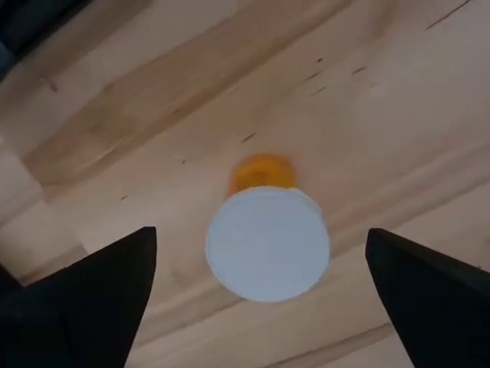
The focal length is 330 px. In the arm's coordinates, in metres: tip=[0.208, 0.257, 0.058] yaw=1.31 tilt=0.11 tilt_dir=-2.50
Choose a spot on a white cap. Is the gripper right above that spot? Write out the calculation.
White cap: pixel (267, 236)
Where the gripper would land: (269, 241)
Offset right in the picture ≈ 0.000 m
Offset up in the picture ≈ 0.001 m
Picture right, in the arm's axes = (cos(yaw), sin(yaw)) = (cos(1.31), sin(1.31)) = (0.258, 0.966)
Picture up, in the arm's axes = (-sin(yaw), cos(yaw)) = (-0.966, 0.258)
Move = offset right * picture right + offset up * picture up = 0.000 * (0.258, 0.966) + 0.001 * (-0.966, 0.258) = (-0.001, 0.000) m
Target = tip + move = (0.208, 0.257) + (-0.001, 0.000) = (0.207, 0.257) m
Length of the move = sqrt((-0.001)^2 + 0.000^2) = 0.001 m
Lined up (within 0.02 m)? 0.001 < 0.02, so yes
